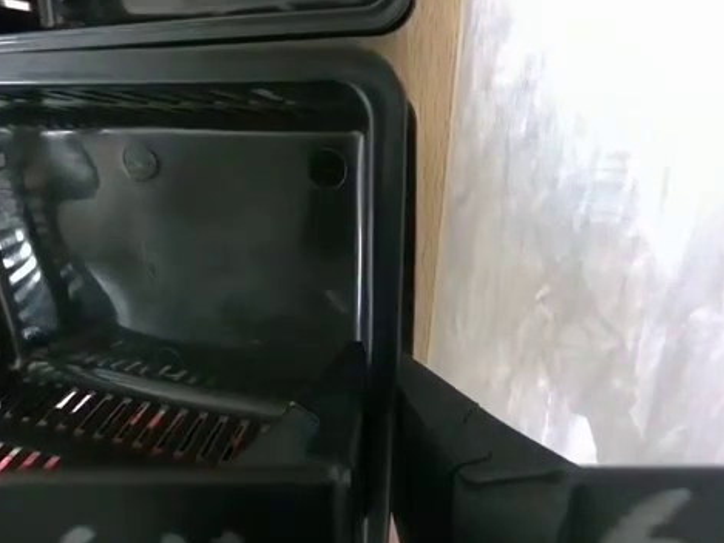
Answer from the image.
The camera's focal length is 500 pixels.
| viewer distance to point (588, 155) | 195 millimetres |
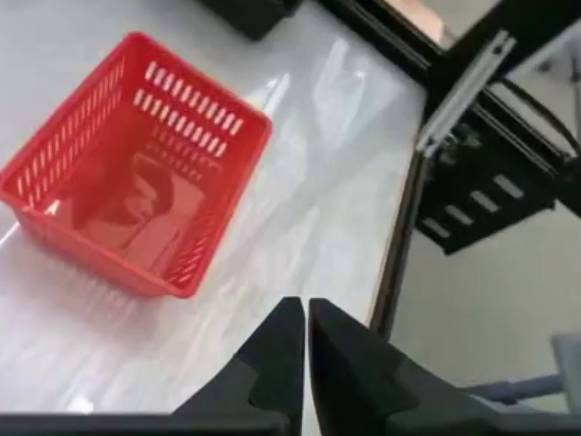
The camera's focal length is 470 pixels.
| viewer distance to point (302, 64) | 483 millimetres |
